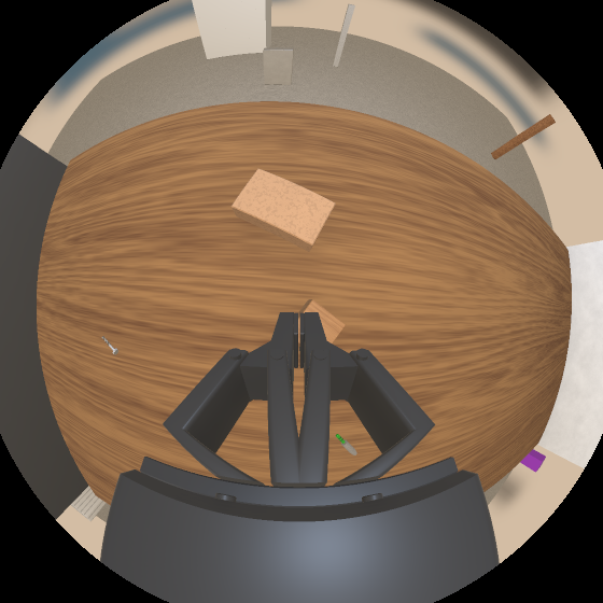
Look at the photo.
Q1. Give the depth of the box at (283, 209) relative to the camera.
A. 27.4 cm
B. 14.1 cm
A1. B

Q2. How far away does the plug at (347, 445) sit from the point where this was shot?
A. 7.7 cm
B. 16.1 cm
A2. B

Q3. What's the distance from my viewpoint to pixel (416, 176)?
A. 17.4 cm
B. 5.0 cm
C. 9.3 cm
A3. A

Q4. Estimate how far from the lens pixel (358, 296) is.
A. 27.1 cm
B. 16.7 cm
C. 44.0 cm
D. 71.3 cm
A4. B

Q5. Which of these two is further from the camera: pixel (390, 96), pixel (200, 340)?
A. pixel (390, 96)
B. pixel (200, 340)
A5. A

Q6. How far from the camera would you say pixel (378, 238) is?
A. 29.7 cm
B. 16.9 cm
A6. B

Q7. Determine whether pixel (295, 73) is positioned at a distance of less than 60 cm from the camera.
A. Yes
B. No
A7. B

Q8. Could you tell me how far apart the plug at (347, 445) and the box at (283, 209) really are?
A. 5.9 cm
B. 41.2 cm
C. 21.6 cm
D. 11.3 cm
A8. C

